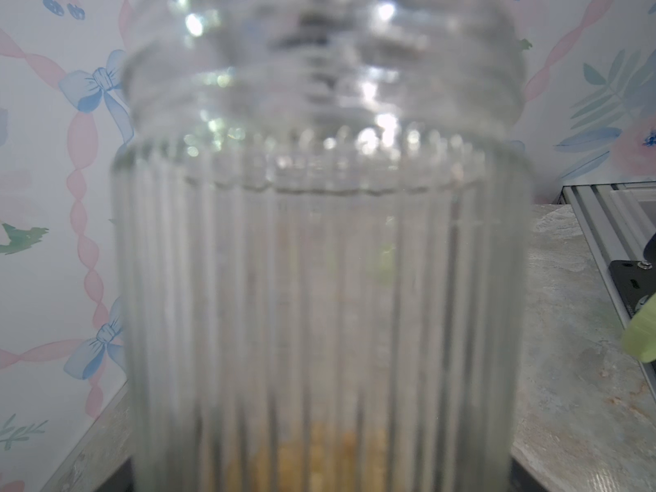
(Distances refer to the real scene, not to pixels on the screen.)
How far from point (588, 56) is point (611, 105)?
9.0cm

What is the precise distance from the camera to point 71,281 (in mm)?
428

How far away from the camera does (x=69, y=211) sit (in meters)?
0.423

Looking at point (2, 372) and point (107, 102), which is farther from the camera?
point (107, 102)

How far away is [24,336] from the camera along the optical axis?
37.9 centimetres

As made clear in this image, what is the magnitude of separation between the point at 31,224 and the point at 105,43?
0.305 meters

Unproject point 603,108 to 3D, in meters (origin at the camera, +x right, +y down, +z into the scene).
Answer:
(0.461, -0.216, 0.478)

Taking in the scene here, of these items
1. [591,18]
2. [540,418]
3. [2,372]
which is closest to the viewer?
[540,418]

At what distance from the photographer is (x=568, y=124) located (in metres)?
0.504

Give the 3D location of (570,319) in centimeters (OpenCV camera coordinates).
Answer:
(32.8, 9.3, 38.0)

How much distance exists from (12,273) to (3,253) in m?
0.027

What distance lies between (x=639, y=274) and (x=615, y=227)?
0.115m

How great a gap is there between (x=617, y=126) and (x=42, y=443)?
3.409 ft

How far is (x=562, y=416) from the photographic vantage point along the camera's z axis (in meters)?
0.306

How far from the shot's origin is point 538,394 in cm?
32.4

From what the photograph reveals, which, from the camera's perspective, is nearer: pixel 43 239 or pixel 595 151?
pixel 43 239

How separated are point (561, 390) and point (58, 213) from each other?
2.356 feet

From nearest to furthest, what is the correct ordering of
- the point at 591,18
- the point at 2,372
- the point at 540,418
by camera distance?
the point at 540,418 < the point at 2,372 < the point at 591,18

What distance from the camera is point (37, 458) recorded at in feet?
1.275

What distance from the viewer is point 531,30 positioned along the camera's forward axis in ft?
1.456

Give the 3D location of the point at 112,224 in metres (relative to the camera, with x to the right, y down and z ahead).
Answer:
(-0.381, -0.035, 0.478)

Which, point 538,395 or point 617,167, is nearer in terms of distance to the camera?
point 538,395

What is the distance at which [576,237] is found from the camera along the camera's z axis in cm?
47.6
